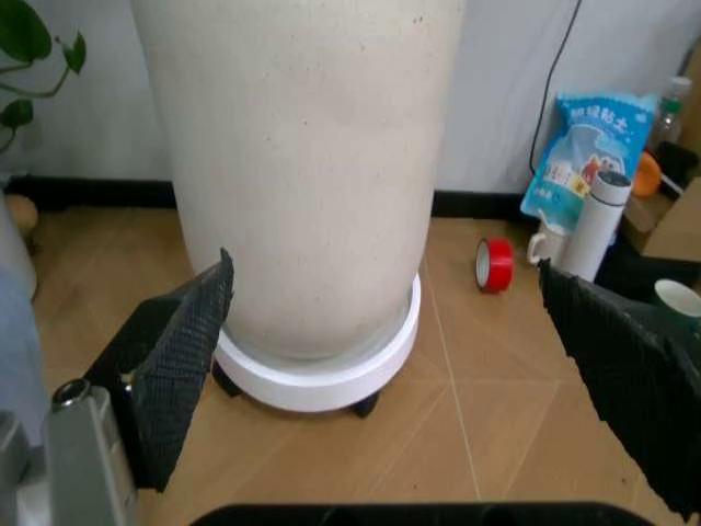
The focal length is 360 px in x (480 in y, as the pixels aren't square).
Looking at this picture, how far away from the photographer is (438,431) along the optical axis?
582 millimetres

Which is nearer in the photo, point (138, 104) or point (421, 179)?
point (421, 179)

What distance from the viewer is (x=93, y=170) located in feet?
3.053

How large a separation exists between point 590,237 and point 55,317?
1.098 meters

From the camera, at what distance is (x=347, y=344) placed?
49.7 centimetres

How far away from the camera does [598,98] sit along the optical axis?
79.9cm

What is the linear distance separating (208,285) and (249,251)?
31.9cm

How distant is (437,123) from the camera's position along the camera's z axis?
416 millimetres

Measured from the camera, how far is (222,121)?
344mm

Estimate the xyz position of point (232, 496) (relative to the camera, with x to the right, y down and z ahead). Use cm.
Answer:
(-16.7, 24.9, 50.5)

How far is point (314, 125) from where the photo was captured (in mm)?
336

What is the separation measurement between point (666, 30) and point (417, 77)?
0.827 m

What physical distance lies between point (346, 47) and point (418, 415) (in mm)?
458

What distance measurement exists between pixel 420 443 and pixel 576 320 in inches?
19.95

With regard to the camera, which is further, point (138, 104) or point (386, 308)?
point (138, 104)

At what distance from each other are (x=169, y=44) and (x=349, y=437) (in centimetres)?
46.9

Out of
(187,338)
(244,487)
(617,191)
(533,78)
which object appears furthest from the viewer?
(533,78)

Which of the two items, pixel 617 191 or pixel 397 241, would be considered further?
pixel 617 191

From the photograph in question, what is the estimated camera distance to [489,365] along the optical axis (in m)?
0.672

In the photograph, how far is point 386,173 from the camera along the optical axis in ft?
1.268

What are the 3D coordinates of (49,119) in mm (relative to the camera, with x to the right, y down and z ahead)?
(-751, -276, 872)

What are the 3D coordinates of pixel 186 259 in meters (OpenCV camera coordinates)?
(-0.387, -0.013, 0.840)

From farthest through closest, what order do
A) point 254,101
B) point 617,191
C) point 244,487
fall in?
1. point 617,191
2. point 244,487
3. point 254,101
